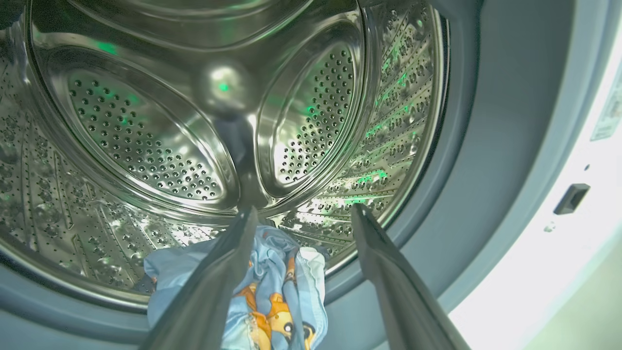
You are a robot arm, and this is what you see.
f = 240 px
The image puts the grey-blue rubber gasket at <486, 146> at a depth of 5.6 inches.
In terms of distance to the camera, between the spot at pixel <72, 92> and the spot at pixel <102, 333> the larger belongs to the spot at pixel <72, 92>.
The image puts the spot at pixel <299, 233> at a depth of 17.9 inches.
